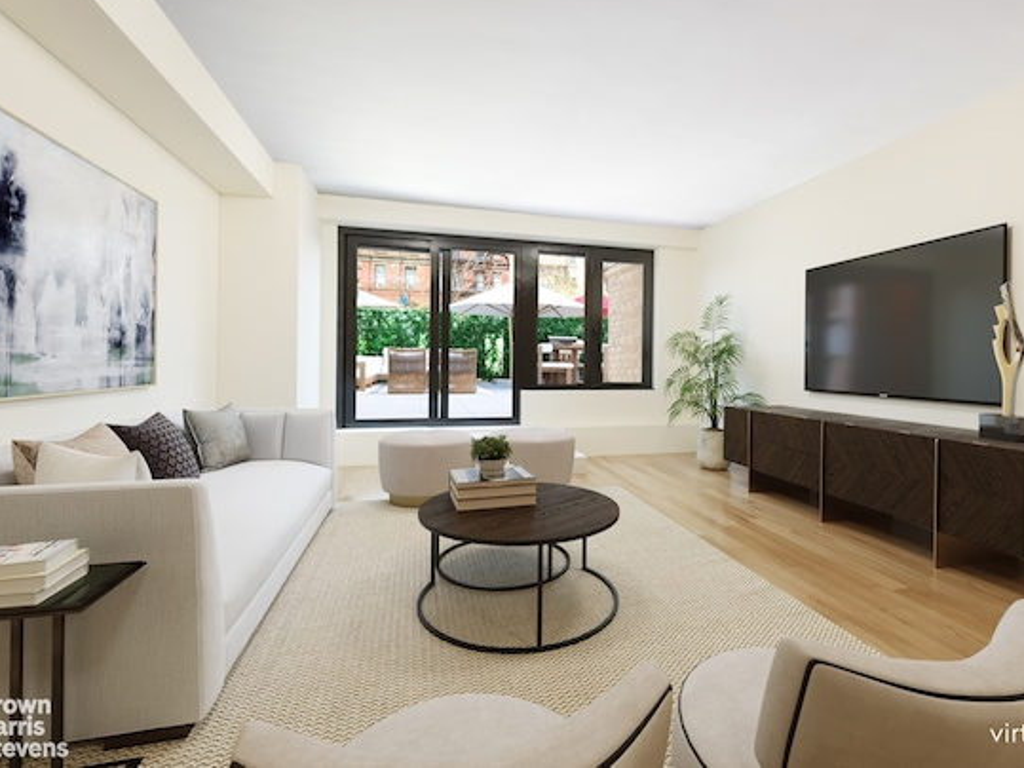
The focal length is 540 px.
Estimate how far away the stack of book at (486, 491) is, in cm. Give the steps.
Opposite edges: (448, 491), (536, 483)
Real size ≈ 39.4 cm
Apparent size = √((536 - 448)² + (491 - 483)²) = 88 px
Depth = focal length · real size / apparent size = 540 · 39.4 / 88 = 241.8 cm
